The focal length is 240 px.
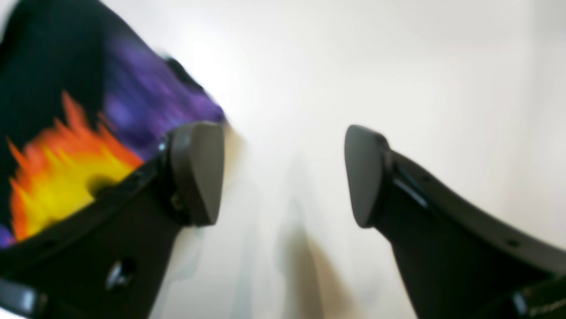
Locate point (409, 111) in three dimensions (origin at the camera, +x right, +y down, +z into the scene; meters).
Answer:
(0.090, -0.035, 0.173)

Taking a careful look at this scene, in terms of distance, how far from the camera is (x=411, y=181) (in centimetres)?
7.3

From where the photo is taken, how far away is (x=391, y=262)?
15.4cm

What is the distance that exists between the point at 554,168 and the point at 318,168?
0.501 feet

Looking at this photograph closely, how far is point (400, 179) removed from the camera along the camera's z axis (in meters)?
0.07

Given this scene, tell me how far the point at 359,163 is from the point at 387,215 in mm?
24

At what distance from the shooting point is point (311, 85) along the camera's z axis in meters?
0.19

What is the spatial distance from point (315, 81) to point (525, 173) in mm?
154

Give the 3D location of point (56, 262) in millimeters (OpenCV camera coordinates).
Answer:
(-45, 20, 48)

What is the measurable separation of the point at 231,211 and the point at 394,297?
0.12 meters

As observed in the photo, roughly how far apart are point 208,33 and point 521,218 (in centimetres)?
26.6

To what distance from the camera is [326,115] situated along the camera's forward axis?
18.0 cm

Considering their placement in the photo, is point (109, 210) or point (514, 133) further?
point (514, 133)

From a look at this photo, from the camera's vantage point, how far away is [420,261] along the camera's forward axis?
2.69 inches

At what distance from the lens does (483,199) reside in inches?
6.13

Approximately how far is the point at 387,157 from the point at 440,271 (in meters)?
0.04

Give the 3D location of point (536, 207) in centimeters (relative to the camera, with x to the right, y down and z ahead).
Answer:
(16.0, 3.0, 15.1)

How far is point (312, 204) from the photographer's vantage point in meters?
0.17

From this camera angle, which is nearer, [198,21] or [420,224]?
[420,224]

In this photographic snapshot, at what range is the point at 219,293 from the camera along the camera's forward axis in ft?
0.53

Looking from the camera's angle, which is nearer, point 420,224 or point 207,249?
point 420,224
